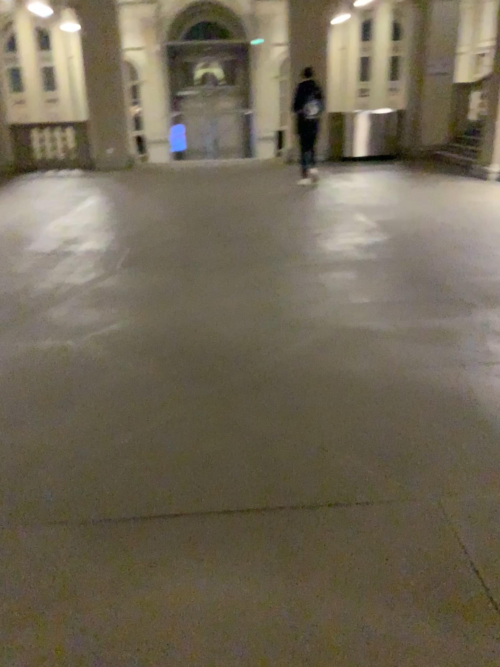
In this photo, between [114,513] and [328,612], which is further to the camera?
[114,513]

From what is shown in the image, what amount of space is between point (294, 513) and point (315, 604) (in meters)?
0.38

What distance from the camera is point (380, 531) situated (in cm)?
181

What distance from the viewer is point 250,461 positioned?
219 centimetres

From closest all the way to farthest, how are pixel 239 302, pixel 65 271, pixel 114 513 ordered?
pixel 114 513 < pixel 239 302 < pixel 65 271

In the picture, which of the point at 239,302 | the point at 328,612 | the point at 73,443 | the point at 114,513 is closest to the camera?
the point at 328,612

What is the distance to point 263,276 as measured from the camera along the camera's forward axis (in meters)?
4.45

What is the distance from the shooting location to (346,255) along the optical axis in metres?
4.96

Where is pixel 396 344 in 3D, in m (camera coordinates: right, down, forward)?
(0.83, 0.10, 3.16)

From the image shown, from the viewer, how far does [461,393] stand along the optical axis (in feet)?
8.67

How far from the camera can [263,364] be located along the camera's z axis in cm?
296

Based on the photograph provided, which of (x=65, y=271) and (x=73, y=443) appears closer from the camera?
(x=73, y=443)

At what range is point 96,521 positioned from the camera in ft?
6.18

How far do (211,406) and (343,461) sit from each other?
0.70m

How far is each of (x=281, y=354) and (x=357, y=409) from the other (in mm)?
671

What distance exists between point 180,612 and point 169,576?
0.45 ft

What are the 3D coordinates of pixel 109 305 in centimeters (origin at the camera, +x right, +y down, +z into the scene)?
(-98, -15, 393)

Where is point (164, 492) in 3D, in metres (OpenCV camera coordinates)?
(-0.31, 0.60, 2.02)

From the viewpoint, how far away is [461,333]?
10.8 feet

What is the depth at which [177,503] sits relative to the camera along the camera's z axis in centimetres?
196

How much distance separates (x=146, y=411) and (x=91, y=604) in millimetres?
1056

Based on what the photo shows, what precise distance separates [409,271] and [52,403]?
299 cm

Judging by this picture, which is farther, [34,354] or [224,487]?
[34,354]
